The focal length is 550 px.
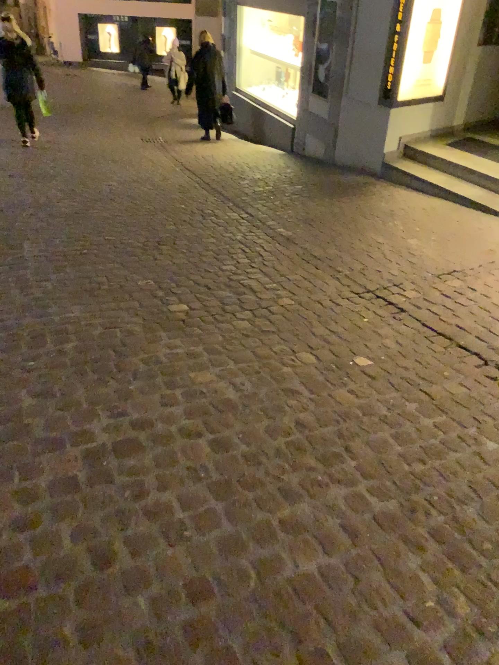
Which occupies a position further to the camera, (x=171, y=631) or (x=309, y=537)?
(x=309, y=537)

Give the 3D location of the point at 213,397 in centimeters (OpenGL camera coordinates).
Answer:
(-14, -29, -222)

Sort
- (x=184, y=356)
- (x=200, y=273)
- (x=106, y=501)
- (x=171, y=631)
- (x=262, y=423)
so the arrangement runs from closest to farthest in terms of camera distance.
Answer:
1. (x=171, y=631)
2. (x=106, y=501)
3. (x=262, y=423)
4. (x=184, y=356)
5. (x=200, y=273)

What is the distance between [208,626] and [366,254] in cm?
303

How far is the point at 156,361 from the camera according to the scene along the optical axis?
2449mm

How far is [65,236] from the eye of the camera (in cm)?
392

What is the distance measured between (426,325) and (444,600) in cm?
176

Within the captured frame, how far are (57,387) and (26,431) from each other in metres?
0.29

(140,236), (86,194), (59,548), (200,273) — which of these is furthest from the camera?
(86,194)

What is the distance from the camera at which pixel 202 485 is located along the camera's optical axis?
1764 millimetres

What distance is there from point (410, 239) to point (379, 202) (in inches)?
33.7

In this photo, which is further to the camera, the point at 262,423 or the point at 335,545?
the point at 262,423

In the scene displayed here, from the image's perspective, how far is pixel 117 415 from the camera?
6.76 ft

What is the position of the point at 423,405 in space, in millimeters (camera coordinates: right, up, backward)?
(724, -330, -2275)

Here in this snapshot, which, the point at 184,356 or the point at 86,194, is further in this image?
the point at 86,194

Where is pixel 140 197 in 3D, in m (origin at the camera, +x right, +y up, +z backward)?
(-0.96, 1.13, -4.87)

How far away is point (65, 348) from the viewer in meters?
2.49

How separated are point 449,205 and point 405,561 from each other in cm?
400

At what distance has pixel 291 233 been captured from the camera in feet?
14.0

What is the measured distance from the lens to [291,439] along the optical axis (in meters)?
2.01

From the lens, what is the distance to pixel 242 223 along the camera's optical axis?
4438mm

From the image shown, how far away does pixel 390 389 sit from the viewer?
7.75 ft

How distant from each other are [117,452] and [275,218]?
10.1ft
